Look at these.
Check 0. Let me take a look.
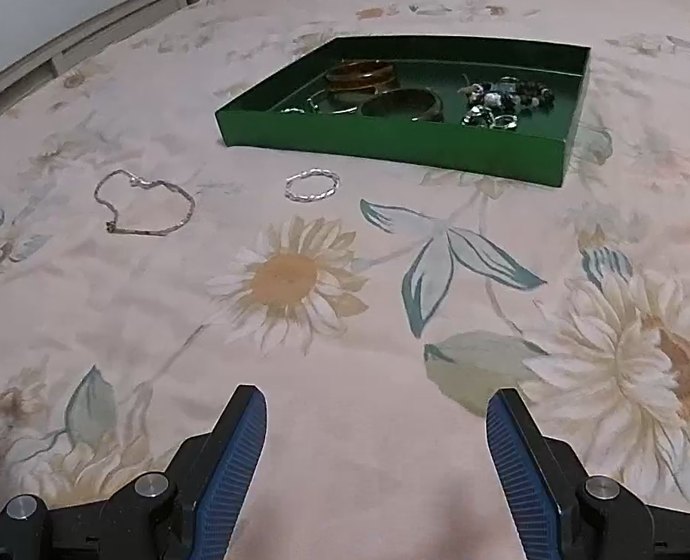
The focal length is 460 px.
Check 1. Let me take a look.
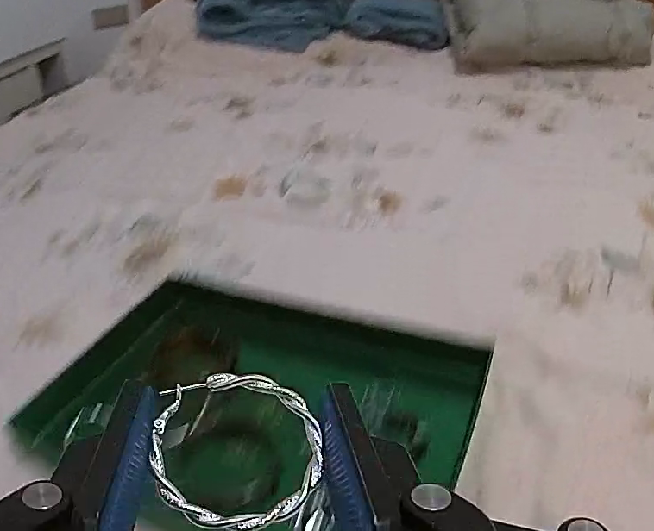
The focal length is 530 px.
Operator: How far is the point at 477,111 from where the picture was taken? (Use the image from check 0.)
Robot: approximately 359 mm
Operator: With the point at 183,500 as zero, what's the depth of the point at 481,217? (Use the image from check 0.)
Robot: approximately 189 mm
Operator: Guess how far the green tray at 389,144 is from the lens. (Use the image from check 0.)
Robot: approximately 320 mm
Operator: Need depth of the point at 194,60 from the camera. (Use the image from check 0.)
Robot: approximately 699 mm
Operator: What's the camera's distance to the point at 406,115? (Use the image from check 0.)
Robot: approximately 380 mm
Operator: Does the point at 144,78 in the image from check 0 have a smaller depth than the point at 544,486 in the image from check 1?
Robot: no
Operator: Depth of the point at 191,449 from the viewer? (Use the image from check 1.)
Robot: approximately 349 mm
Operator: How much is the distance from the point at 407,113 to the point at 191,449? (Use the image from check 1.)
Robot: approximately 764 mm
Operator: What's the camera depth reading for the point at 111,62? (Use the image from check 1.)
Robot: approximately 1333 mm
